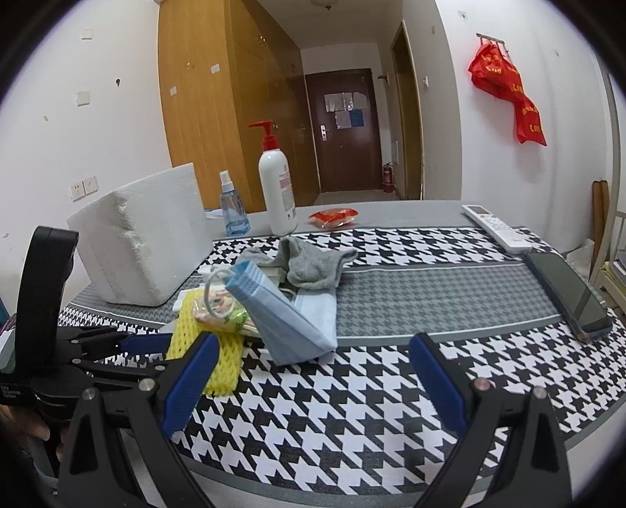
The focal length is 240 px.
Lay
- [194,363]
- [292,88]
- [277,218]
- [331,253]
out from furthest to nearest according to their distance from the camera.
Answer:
1. [292,88]
2. [277,218]
3. [331,253]
4. [194,363]

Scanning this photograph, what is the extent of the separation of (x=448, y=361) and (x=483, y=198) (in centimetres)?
136.6

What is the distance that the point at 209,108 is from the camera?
3.692 ft

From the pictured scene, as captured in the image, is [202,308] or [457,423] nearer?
[457,423]

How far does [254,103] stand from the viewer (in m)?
1.364

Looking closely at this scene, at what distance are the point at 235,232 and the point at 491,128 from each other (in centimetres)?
132.3

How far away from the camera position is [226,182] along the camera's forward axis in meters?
0.395

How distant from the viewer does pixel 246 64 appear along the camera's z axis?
116.3cm

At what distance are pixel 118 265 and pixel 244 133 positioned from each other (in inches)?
52.26

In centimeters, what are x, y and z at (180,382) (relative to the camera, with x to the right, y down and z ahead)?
(-4.8, 4.3, 7.0)

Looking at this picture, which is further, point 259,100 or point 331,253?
point 259,100

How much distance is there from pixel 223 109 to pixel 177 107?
373 mm

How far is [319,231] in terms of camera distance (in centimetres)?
38.6

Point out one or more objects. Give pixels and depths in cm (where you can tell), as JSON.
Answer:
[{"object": "remote", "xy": [497, 229], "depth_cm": 27.6}, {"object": "grey sock", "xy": [308, 262], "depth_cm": 22.8}, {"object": "phone", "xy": [567, 296]}, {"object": "red packet", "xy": [332, 217], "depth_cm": 37.4}, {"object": "yellow foam net", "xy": [193, 333]}, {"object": "green tissue pack", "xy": [218, 308], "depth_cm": 18.1}]

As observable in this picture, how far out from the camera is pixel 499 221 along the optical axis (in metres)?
0.294

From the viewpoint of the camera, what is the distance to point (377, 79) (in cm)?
262.1

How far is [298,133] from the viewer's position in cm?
249.7

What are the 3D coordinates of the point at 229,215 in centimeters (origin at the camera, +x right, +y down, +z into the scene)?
(-15.3, -9.3, 41.6)
